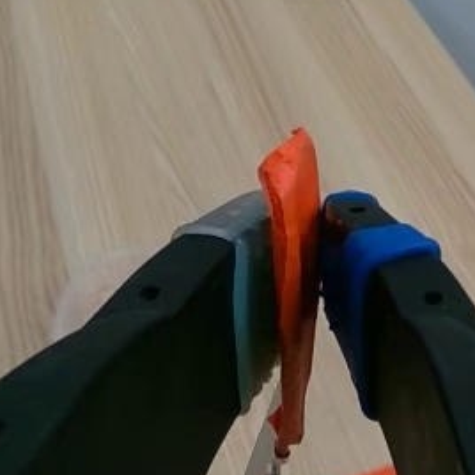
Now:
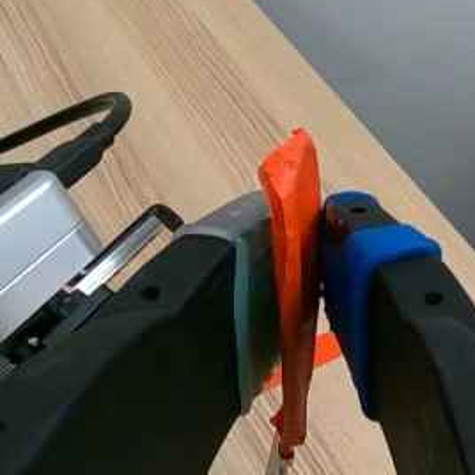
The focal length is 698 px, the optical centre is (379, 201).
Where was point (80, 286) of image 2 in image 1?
hidden
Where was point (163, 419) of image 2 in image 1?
on the gripper
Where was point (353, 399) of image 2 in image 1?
out of view
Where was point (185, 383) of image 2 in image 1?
on the gripper
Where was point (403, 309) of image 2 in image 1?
on the gripper
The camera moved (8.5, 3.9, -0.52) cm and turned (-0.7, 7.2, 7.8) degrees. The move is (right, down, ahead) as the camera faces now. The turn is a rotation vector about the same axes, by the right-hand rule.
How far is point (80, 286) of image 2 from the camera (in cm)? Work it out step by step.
In image 1: hidden, so can't triangulate
Depth ≈ 24.0 cm
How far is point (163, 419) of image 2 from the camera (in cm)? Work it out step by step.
In image 1: it moves with the camera, so can't triangulate
Depth ≈ 8.4 cm
